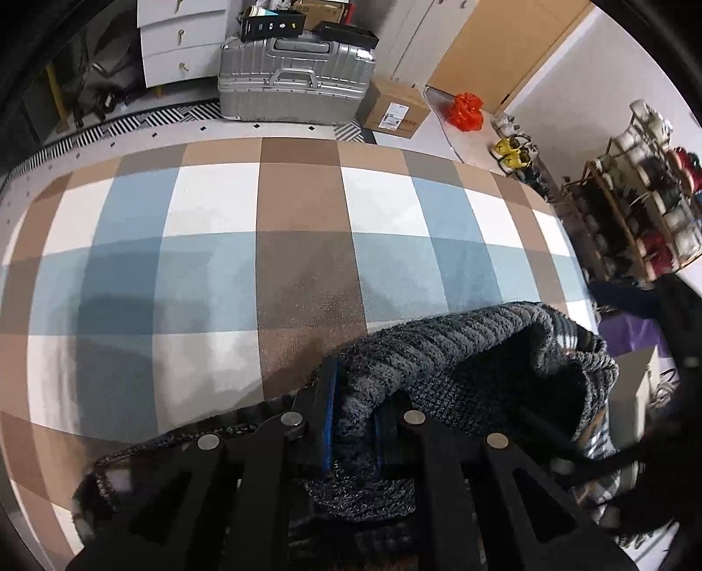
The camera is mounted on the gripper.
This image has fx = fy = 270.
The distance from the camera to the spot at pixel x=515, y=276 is 20.4 cm.
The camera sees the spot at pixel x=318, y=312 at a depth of 14.4 cm.
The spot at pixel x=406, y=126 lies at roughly 81.7 cm from the camera.
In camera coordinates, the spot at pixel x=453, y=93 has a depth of 122.8 cm.
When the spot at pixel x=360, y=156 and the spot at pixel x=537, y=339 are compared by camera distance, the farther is the spot at pixel x=360, y=156.
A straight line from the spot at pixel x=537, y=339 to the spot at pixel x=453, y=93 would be 178.3 cm long.
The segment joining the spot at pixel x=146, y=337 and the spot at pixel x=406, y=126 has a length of 100.1 cm.
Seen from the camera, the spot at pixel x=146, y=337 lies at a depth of 11.1 cm.
